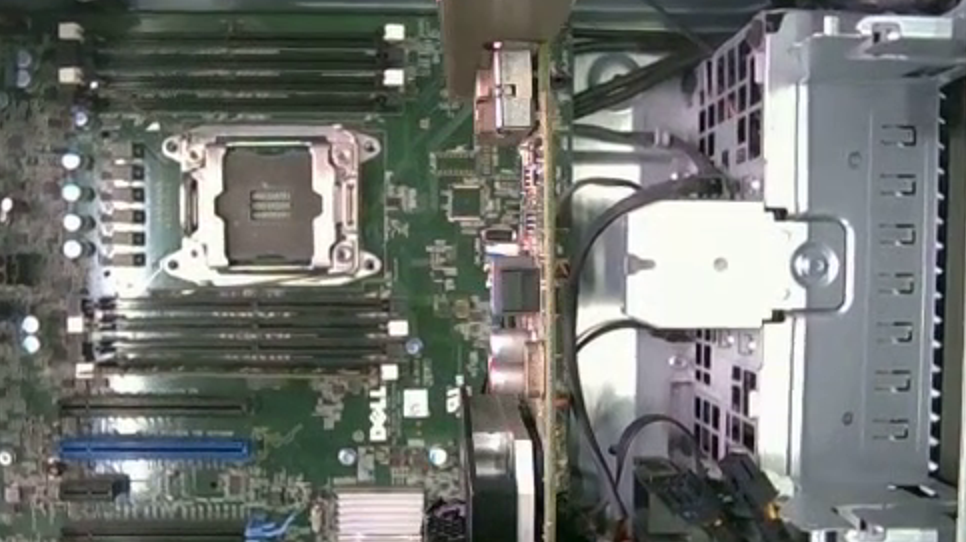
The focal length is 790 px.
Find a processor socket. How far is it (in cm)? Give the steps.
Pixel: (269, 203)
Opposite edges: (180, 206), (358, 203)
Size in pixels = sqrt((358 - 180)**2 + (206 - 203)**2) = 178 px
Physical size ~ 8.4 cm
Distance = focal length * physical size / size in pixels = 790 * 8.4 / 178 = 37.3 cm
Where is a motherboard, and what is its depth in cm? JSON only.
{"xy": [247, 253], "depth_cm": 37.3}
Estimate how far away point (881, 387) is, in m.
0.305
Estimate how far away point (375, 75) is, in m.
0.370
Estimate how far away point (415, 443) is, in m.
0.382
